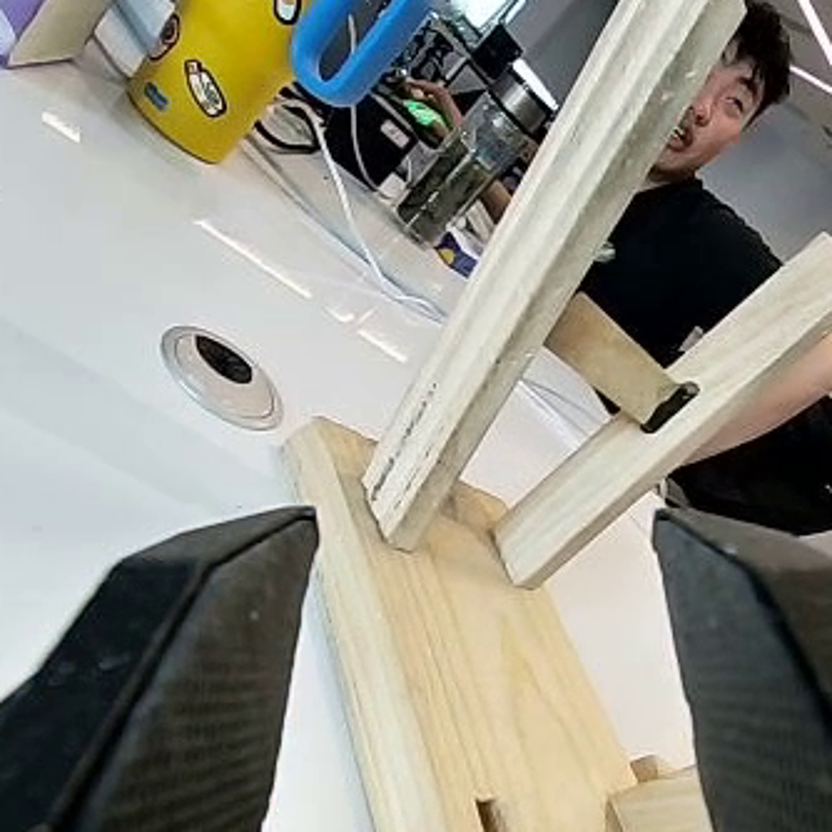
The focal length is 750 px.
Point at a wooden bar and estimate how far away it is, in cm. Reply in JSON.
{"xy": [673, 23], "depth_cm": 22.3}
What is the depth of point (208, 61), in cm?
44.7
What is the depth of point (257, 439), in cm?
31.6
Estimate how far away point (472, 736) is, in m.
0.241
